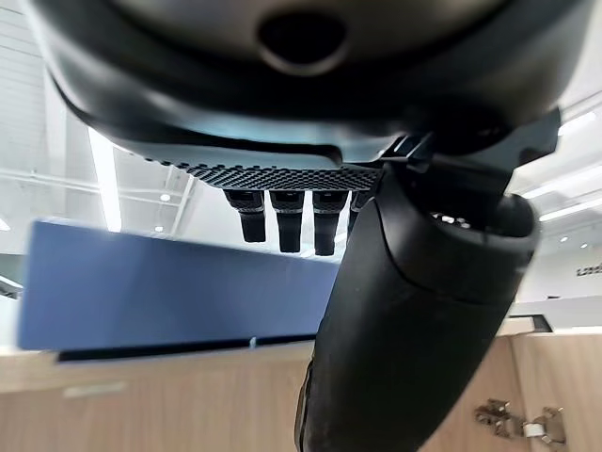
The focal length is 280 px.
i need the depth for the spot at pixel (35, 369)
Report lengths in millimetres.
135 millimetres
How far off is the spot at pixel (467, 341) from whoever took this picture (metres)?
0.062 metres
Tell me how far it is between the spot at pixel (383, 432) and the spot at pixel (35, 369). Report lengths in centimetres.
16.4 centimetres
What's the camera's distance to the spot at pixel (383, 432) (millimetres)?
77 millimetres
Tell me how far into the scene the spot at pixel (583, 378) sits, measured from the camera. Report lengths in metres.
0.318 metres
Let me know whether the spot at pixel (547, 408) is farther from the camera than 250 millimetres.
yes
